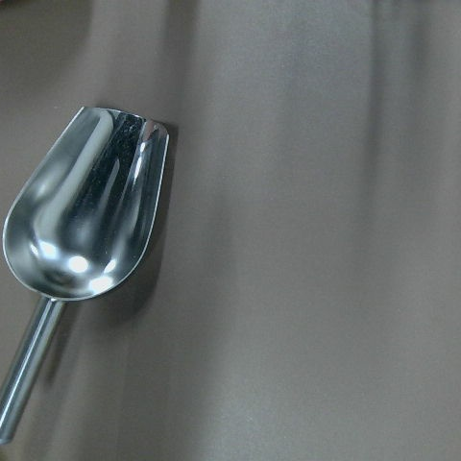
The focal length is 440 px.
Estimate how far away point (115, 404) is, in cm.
33.0
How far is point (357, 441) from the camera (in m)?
0.325
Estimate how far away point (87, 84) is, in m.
0.349
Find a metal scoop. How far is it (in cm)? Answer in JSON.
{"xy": [84, 212], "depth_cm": 30.7}
